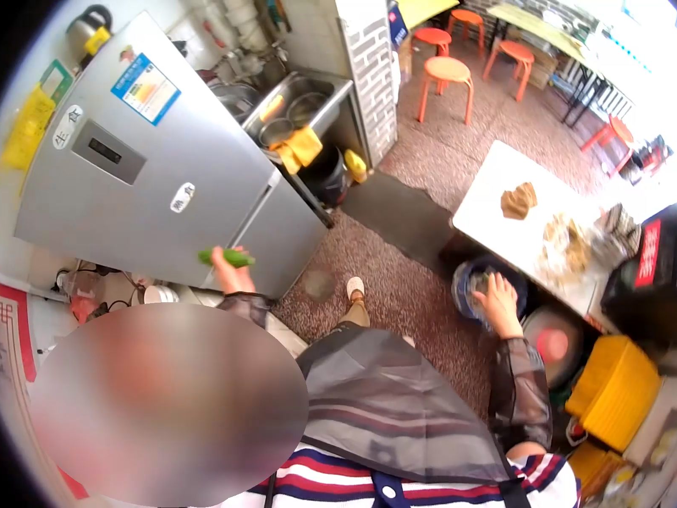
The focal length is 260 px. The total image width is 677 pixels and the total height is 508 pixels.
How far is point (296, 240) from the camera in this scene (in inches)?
62.51

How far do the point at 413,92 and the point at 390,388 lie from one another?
2.070 m

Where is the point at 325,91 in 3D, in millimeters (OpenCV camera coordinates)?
(-75, -704, 970)

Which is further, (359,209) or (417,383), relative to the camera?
(359,209)

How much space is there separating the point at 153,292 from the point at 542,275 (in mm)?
1400

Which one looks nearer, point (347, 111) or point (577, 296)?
point (577, 296)

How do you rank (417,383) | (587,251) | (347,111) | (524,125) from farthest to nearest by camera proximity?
(524,125) > (347,111) > (587,251) > (417,383)

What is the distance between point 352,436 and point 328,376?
127mm

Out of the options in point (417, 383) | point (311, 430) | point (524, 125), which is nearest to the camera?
point (311, 430)

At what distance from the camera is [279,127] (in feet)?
3.533

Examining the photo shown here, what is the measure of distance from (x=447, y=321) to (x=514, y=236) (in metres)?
0.647

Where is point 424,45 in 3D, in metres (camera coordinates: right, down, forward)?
(0.732, -1.968, 1.750)

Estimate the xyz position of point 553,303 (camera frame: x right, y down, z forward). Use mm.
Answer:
(1034, 239, 926)

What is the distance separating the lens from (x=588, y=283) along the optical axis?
0.686m

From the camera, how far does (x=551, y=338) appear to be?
80.3 centimetres

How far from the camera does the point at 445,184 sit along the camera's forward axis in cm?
145.2

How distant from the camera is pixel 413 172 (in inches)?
59.97

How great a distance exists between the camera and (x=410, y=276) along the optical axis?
1385 mm

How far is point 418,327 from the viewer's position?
1.325m

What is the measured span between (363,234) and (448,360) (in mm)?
855

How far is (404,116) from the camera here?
5.720ft

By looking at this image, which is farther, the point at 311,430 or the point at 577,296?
the point at 577,296

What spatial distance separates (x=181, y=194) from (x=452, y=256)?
1.204 m
